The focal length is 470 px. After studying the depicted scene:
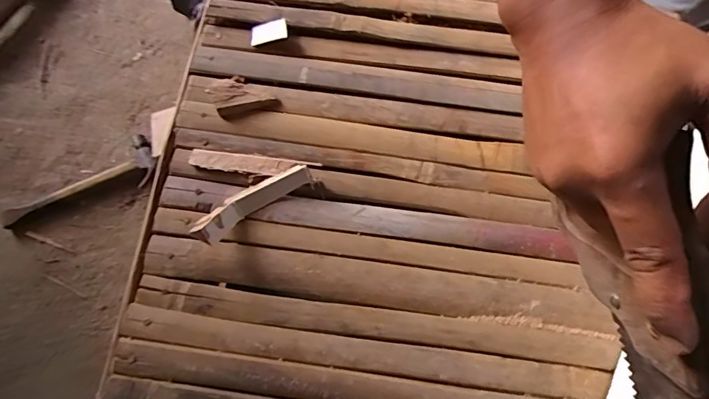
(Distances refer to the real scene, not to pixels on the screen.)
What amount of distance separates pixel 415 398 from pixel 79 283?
2.018 ft

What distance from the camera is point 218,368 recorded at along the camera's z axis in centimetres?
30.9

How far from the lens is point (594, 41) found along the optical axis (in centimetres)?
19.6

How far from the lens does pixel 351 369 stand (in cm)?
31.2

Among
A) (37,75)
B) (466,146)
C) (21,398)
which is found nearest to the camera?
(466,146)

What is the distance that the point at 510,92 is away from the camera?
0.377 m

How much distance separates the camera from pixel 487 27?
0.402 metres

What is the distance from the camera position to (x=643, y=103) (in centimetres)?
18.2

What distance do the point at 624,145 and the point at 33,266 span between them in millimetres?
817

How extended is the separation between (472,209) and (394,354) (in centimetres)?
12.3

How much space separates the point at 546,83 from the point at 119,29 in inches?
34.23

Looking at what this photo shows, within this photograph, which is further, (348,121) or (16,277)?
(16,277)

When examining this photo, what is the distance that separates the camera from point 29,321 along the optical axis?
27.55 inches

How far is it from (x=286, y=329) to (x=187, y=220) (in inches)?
4.27

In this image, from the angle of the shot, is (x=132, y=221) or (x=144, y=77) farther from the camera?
(x=144, y=77)

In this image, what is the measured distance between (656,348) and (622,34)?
14.3 centimetres

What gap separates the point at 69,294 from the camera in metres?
0.711

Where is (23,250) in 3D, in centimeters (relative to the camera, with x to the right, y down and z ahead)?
(-51.9, 8.0, 72.8)

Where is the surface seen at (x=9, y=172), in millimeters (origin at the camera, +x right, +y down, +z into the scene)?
(-559, -43, 754)

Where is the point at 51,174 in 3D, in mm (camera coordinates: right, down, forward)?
(-495, -41, 759)

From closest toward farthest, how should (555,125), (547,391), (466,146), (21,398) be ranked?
(555,125), (547,391), (466,146), (21,398)

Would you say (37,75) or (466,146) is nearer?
(466,146)

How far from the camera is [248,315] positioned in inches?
12.64
